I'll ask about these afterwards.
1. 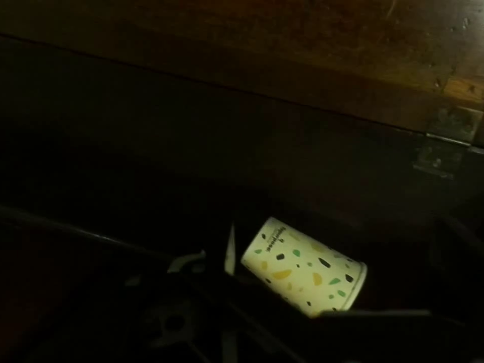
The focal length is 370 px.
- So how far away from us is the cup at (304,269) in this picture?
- 34.8 cm.
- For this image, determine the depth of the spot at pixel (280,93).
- 36.4 cm.
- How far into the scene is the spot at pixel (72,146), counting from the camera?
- 45.6 cm.
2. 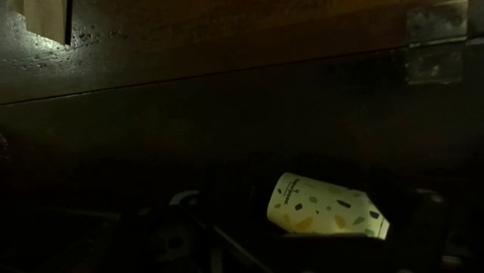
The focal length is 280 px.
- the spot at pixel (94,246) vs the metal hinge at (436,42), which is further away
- The spot at pixel (94,246).
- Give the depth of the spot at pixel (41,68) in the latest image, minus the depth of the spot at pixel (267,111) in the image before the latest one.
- 8.7 cm.
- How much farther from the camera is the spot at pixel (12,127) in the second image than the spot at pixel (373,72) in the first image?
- 22.6 cm.
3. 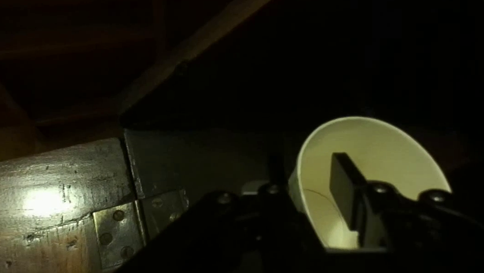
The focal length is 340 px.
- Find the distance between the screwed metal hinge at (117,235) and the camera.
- 24.7 cm.
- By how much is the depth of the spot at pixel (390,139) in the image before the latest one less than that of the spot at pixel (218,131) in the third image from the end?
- 11.1 cm.
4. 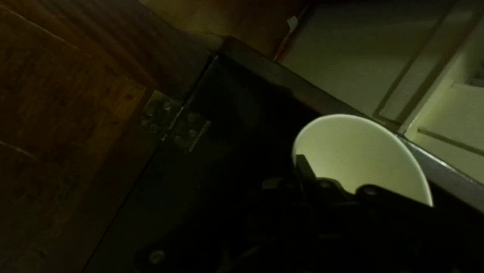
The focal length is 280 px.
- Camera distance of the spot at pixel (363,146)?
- 19.0 cm.
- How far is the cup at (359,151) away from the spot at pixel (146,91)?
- 20.0 cm.
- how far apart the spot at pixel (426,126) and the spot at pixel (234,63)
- 54.0 cm.
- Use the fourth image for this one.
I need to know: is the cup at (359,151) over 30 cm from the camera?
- Nope.
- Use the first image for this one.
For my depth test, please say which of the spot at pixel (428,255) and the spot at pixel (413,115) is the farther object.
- The spot at pixel (428,255).
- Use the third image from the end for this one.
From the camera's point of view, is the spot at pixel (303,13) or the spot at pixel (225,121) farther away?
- The spot at pixel (225,121).
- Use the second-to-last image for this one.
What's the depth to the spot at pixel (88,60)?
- 82.5 cm.
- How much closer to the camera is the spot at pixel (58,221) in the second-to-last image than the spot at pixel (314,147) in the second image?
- 7.4 cm.
